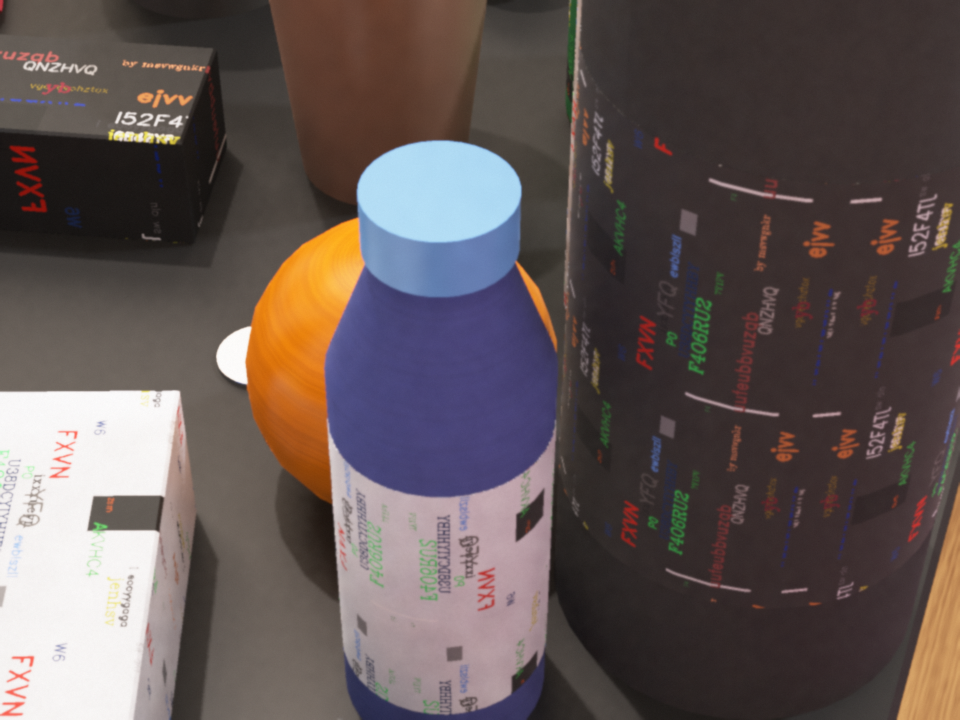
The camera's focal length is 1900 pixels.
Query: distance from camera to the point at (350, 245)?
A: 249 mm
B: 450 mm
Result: B
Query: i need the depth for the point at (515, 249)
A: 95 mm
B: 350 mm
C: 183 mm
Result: B
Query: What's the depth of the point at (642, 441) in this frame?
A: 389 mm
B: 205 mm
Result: A
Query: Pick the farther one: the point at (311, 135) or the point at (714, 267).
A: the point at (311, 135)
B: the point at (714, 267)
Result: A
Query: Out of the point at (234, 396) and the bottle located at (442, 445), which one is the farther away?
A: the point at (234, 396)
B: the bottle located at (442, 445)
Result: A
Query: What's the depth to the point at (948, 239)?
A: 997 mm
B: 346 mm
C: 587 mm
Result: B
